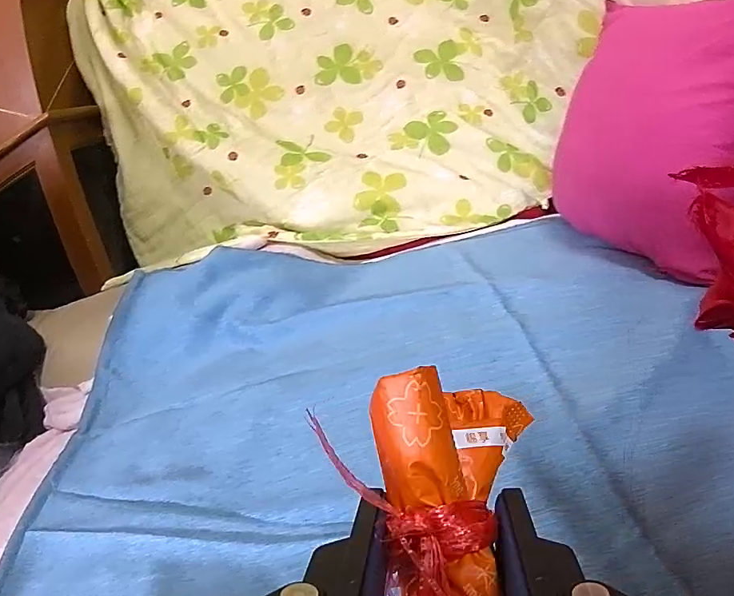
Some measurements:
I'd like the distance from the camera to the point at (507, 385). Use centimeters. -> ~36.2 centimetres
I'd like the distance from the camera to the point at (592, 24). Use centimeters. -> ~66.3 centimetres
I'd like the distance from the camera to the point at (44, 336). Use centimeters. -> ~73.7 centimetres
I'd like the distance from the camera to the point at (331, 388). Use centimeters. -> ~43.7 centimetres
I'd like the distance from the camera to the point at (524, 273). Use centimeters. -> ~54.9 centimetres
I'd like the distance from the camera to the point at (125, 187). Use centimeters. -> ~101.1 centimetres
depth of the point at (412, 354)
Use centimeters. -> ~45.1 centimetres
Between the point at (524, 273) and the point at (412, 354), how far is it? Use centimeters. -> ~19.0 centimetres
